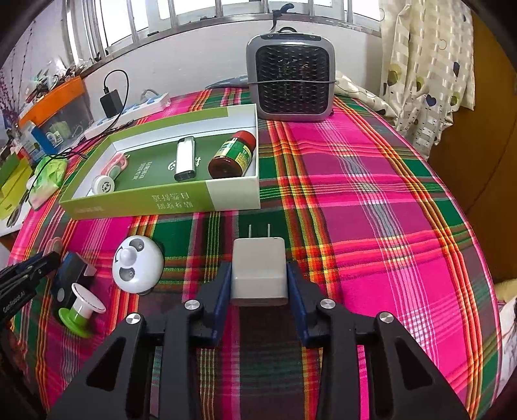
> Estimate how far from the lens the grey heater is. Give it in cm. Leave out the unit.
19.3
> What's the minimum gripper opening that fits around the white charger? Give it in cm. Leave out the unit.
3.1
> camera to the white charger distance pls
Give it in cm. Leave out the unit.
11.0
> Depth to the green box located at (207, 194), please. Give it in cm. Leave out the unit.
14.6
> I'm wondering how far the grey heater located at (291, 69) is from the round white gadget located at (137, 268). Give it in cm. Leave out the unit.
26.2
